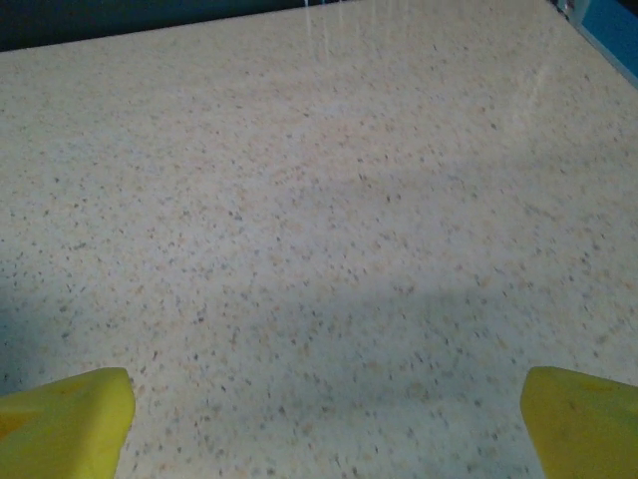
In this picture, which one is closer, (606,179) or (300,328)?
(300,328)

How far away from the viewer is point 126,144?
0.300 m

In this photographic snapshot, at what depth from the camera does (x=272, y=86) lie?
0.328 meters

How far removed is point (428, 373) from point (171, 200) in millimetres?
191

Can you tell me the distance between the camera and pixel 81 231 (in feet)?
0.824

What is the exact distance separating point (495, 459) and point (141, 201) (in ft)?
0.814

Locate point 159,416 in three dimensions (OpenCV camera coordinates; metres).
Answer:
(-0.075, 0.080, 0.179)

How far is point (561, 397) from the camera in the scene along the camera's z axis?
79mm

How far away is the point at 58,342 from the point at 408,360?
18.3 cm

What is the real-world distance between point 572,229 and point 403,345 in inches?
4.76

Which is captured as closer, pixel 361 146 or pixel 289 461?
pixel 289 461

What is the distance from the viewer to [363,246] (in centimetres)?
22.4

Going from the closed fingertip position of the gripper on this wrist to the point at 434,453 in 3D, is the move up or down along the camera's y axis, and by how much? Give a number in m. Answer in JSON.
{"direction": "down", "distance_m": 0.052}

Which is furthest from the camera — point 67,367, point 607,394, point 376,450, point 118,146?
point 118,146

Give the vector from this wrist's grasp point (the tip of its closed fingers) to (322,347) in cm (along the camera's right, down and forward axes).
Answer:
(0.0, 1.6, 9.8)

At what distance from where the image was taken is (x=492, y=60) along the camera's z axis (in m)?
0.321

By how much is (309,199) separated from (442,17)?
0.840 ft

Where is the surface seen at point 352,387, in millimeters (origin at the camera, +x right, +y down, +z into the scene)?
(15, 66, 179)

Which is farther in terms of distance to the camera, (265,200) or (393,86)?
(393,86)

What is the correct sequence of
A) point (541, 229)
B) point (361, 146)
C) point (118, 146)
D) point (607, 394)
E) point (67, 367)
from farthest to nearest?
1. point (118, 146)
2. point (361, 146)
3. point (541, 229)
4. point (67, 367)
5. point (607, 394)

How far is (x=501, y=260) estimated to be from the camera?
21.0cm

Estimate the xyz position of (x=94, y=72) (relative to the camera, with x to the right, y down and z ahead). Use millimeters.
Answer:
(-217, -164, 370)

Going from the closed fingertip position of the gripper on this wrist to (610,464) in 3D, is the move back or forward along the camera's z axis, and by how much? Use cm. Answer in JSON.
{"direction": "back", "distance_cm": 2.7}

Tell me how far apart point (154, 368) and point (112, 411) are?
11.6cm

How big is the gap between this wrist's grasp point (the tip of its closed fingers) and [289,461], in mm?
92

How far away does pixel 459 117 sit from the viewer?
283 millimetres

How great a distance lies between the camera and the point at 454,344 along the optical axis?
18.6cm
